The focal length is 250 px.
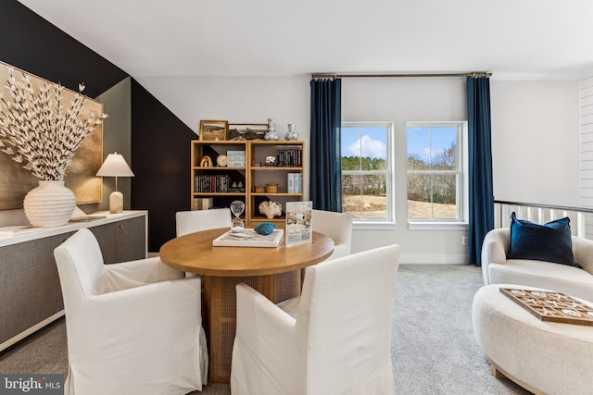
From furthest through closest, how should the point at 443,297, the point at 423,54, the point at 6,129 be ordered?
the point at 423,54
the point at 443,297
the point at 6,129

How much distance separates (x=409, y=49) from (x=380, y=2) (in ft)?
3.06

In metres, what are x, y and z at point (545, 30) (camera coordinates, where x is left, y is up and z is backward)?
(-2.46, 1.66, -2.49)

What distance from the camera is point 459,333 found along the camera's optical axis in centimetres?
189

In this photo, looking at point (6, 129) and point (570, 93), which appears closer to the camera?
point (6, 129)

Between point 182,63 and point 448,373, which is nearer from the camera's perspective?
point 448,373

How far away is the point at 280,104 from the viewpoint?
3531mm

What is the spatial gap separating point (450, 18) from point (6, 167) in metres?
3.95

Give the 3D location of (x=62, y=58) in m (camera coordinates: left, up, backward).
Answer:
(2.34, 1.39, -2.52)

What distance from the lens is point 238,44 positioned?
2.76 meters

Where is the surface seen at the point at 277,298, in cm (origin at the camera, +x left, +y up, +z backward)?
(11, -57, -141)

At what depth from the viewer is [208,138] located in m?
3.45

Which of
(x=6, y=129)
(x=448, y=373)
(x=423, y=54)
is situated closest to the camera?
(x=448, y=373)

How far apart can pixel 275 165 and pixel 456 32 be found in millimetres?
2375

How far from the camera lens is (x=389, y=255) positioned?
101 cm

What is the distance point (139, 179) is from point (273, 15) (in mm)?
2747

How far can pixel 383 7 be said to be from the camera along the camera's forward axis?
2.16 m

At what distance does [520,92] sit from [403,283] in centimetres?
317

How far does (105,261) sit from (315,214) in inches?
80.4

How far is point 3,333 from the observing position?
5.26 feet

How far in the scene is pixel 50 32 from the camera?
2391 millimetres

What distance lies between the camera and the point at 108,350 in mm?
1107

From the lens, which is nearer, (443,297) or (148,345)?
(148,345)
